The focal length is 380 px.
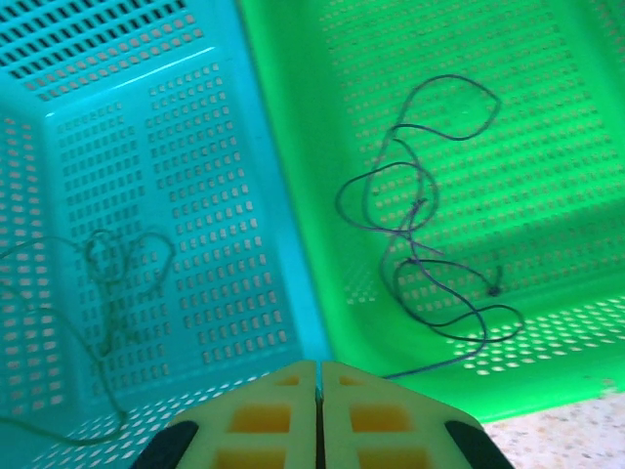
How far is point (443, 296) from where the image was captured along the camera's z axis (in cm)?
26.9

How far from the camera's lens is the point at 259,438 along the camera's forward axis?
5.9 centimetres

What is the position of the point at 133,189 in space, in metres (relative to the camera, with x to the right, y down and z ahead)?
(-0.158, -0.043, 0.333)

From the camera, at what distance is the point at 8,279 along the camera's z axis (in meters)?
0.293

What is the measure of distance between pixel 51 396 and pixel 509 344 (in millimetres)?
326

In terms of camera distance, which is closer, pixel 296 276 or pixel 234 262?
pixel 296 276

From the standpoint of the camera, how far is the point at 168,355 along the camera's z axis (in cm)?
29.9

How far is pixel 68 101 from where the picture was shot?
356mm

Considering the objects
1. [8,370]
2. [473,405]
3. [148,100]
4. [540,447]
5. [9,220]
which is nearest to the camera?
[473,405]

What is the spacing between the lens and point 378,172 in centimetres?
29.5

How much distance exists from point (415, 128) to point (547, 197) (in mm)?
107

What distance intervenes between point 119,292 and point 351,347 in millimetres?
222

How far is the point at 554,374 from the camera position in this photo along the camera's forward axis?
0.169 m

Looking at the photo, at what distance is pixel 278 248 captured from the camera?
191 mm

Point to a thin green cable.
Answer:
[116, 273]

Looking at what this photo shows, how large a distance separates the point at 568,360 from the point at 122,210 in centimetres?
33.4

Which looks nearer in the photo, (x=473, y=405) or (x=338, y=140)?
(x=473, y=405)

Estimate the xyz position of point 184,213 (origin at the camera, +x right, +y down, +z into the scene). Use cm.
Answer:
(-10.9, -2.1, 32.0)
